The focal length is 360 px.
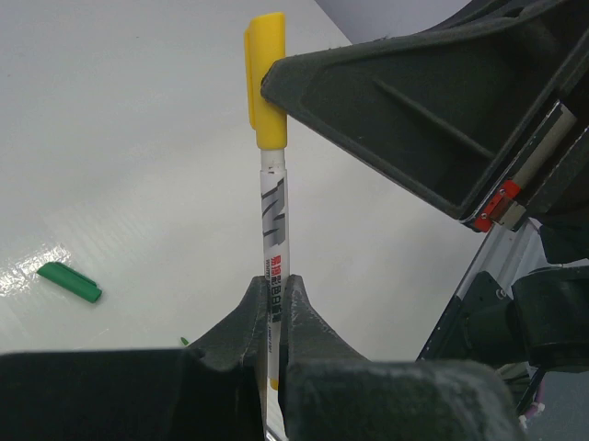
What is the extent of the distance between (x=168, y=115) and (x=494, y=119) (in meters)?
0.317

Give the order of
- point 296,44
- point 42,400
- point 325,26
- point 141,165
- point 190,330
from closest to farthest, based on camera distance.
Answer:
1. point 42,400
2. point 190,330
3. point 141,165
4. point 296,44
5. point 325,26

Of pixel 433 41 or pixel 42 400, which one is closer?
pixel 42 400

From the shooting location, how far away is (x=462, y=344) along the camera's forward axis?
0.399 metres

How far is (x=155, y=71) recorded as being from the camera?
37.3 centimetres

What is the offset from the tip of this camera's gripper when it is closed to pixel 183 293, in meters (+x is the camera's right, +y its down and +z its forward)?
(-0.086, 0.032, 0.142)

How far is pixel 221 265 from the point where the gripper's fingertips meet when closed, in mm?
179

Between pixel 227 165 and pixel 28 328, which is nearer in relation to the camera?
pixel 28 328

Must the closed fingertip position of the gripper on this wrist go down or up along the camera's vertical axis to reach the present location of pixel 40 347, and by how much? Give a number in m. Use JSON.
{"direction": "down", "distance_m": 0.057}

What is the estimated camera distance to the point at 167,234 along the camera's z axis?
0.305 m

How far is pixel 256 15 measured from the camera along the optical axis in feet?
1.638

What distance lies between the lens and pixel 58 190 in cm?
27.8

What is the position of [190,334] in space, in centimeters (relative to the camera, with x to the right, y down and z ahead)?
(-8.5, 8.7, 27.9)

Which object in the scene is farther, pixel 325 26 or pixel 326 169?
pixel 325 26

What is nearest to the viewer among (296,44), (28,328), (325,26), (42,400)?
(42,400)

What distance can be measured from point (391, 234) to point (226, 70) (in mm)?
279

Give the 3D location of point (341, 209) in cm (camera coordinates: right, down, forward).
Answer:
(5.0, -1.7, 41.6)

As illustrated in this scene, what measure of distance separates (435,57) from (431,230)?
1.290ft

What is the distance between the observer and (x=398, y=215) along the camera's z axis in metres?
0.460

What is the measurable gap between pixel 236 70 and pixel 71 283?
0.305 meters

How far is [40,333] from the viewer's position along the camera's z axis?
0.771 feet

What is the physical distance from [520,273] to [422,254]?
199 mm

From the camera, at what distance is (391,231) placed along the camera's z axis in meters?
0.440

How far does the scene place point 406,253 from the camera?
436 millimetres

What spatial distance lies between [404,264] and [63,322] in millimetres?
342

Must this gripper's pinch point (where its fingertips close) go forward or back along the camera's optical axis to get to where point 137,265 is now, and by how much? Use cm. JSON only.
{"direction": "forward", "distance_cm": 13.5}

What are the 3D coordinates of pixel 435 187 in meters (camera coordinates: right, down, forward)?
(0.048, -0.013, 0.125)
